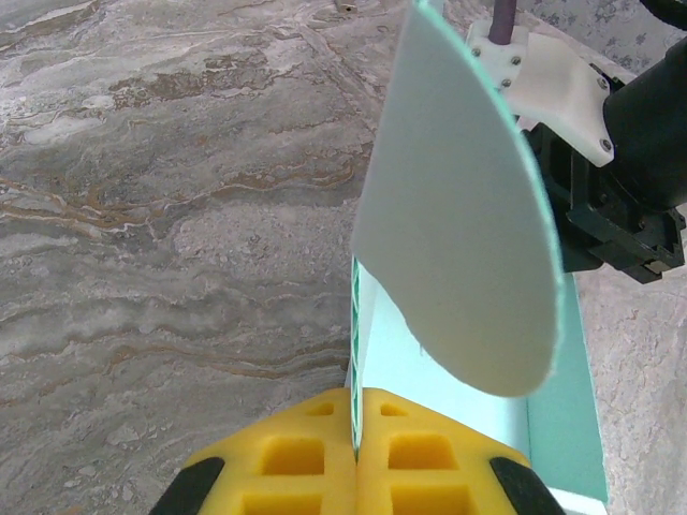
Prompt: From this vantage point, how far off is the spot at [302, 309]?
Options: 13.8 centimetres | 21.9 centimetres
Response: 21.9 centimetres

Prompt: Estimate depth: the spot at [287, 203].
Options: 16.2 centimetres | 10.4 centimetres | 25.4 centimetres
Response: 25.4 centimetres

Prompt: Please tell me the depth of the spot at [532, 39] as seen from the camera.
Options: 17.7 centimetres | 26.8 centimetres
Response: 17.7 centimetres

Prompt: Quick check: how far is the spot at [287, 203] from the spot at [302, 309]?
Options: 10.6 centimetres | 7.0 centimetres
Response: 7.0 centimetres

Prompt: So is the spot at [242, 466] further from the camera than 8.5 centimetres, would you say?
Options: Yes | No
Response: No

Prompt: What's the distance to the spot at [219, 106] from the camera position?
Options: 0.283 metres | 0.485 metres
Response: 0.283 metres

